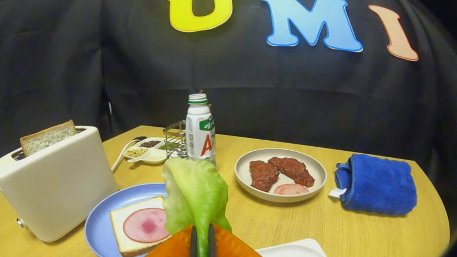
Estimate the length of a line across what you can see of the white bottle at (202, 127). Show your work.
True size: about 6.2 cm
Edges: (185, 127), (215, 127)
Size in the image = 215 - 185 = 30 px
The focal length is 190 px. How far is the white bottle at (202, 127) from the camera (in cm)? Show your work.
Distance = focal length * true size / size in the image = 190 * 6.2 / 30 = 39.3 cm
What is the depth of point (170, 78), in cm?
72.1
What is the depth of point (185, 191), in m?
0.16
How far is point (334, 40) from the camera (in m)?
0.42
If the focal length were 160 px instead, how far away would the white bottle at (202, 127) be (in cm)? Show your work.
Distance = focal length * true size / size in the image = 160 * 6.2 / 30 = 33.1 cm
